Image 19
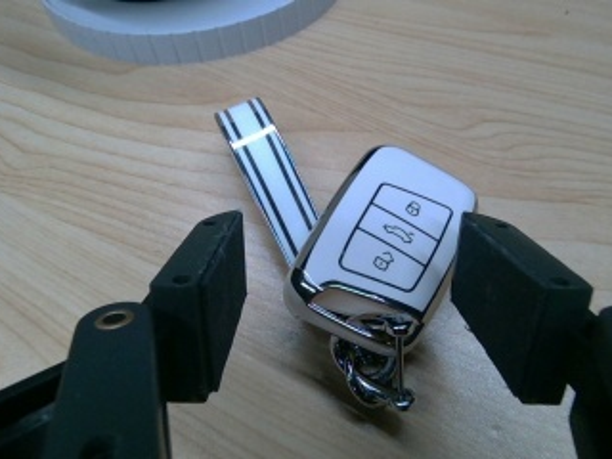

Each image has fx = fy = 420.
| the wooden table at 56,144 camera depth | 17.1 cm |
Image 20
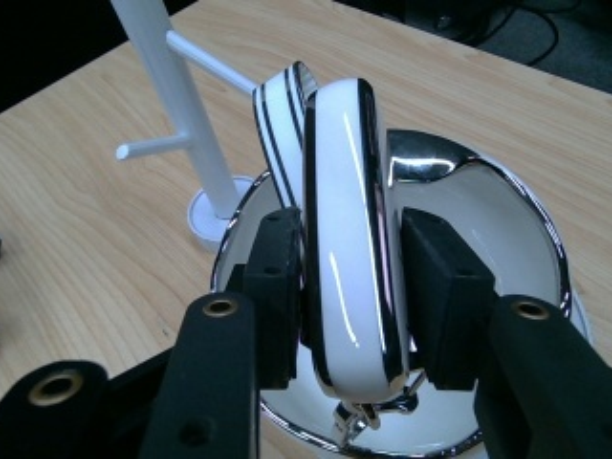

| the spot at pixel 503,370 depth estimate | 6.4 cm |
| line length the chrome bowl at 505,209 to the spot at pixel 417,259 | 8.6 cm |
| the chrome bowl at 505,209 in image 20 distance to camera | 15.4 cm |
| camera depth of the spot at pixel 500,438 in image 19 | 10.6 cm |
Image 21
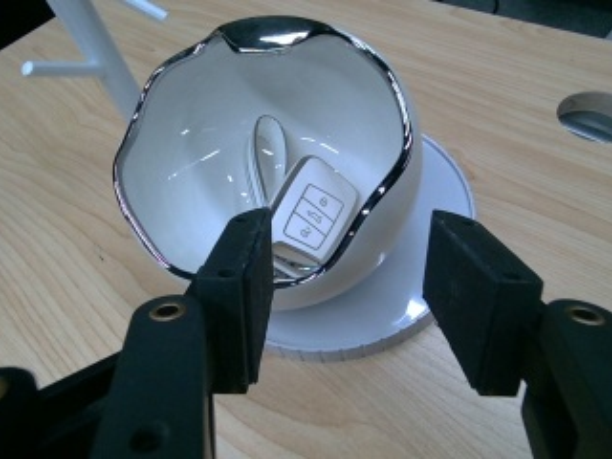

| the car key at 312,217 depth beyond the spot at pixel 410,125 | 4.3 cm |
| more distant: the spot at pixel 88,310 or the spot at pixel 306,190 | the spot at pixel 88,310 |
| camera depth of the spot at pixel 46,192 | 32.0 cm |
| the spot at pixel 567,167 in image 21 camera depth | 24.9 cm |
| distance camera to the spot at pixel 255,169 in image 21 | 22.5 cm |
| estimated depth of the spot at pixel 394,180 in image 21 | 15.1 cm |
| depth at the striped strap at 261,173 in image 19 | 13.2 cm |
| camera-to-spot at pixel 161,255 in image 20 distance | 29.1 cm |
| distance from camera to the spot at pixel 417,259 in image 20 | 8.7 cm |
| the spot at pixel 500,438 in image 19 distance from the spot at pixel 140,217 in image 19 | 13.1 cm |
